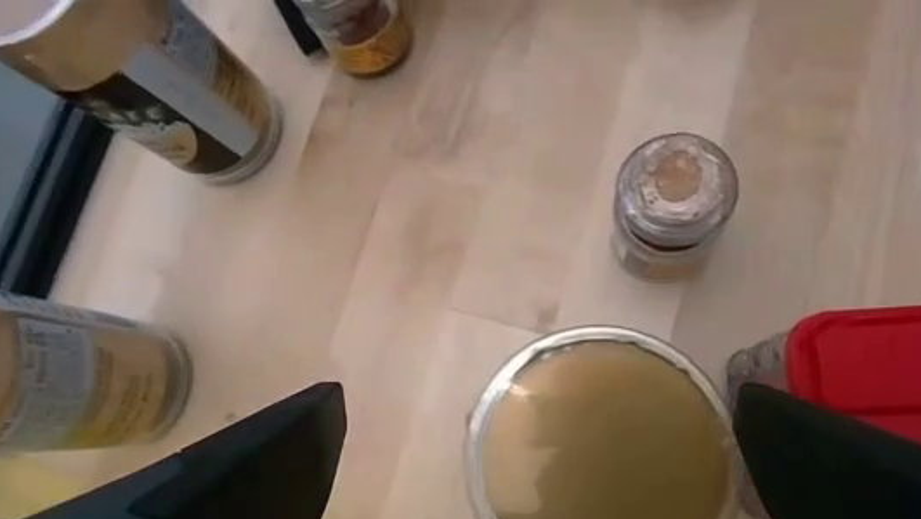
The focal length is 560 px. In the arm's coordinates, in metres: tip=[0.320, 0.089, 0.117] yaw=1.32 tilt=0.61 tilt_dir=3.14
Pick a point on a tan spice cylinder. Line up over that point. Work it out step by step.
Tan spice cylinder: at (56, 375)
Going straight down, the gripper lands at: (543, 420)
Offset right in the image ≈ -0.175 m
Offset up in the image ≈ 0.019 m
Image right, in the arm's axes = (cos(yaw), sin(yaw)) = (cos(1.32), sin(1.32)) = (0.248, 0.969)
Image up, in the arm's axes = (-sin(yaw), cos(yaw)) = (-0.969, 0.248)
Move = offset right * image right + offset up * image up = -0.175 * (0.248, 0.969) + 0.019 * (-0.969, 0.248) = (-0.062, -0.165) m
New position = tip + move = (0.320, 0.089) + (-0.062, -0.165) = (0.258, -0.076) m
Length of the move = sqrt((-0.062)^2 + (-0.165)^2) = 0.176 m
Lined up to begin with (within 0.02 m)? 0.176 >= 0.02, so no
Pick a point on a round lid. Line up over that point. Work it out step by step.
Round lid: at (677, 179)
Going straight down, the gripper lands at: (543, 420)
Offset right in the image ≈ 0.041 m
Offset up in the image ≈ 0.079 m
Image right, in the arm's axes = (cos(yaw), sin(yaw)) = (cos(1.32), sin(1.32)) = (0.248, 0.969)
Image up, in the arm's axes = (-sin(yaw), cos(yaw)) = (-0.969, 0.248)
Move = offset right * image right + offset up * image up = 0.041 * (0.248, 0.969) + 0.079 * (-0.969, 0.248) = (-0.066, 0.059) m
New position = tip + move = (0.320, 0.089) + (-0.066, 0.059) = (0.254, 0.148) m
Length of the move = sqrt((-0.066)^2 + 0.059^2) = 0.089 m
Lined up to begin with (within 0.02 m)? 0.089 >= 0.02, so no
